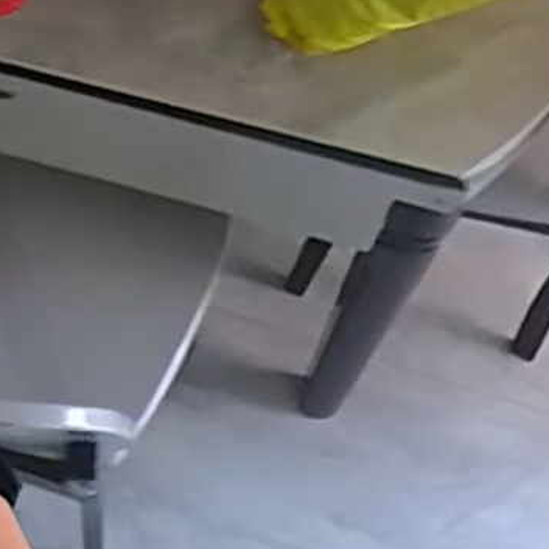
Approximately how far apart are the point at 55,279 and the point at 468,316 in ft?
2.506

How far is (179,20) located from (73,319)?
40.4 centimetres

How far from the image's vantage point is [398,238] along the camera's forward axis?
1.086 m

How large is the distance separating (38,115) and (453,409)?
941 millimetres

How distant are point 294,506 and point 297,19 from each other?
824 mm

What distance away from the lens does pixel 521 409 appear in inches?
65.29

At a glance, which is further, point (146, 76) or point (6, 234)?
point (6, 234)

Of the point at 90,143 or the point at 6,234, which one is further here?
the point at 6,234

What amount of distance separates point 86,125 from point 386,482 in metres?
0.837

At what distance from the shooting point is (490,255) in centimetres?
156.4

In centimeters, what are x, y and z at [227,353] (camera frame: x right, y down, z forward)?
(-8.1, 13.1, 159.2)

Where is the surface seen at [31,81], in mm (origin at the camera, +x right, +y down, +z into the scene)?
(-251, -200, 948)

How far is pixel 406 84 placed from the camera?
0.981m

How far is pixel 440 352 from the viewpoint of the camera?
1.669m

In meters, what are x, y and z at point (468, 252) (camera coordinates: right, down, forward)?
(0.306, -0.037, 1.567)

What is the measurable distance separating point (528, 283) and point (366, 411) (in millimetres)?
332

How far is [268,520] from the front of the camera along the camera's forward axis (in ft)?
4.880

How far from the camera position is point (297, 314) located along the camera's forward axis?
169.1 centimetres

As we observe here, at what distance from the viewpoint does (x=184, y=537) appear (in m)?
1.464

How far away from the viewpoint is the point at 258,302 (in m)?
1.683
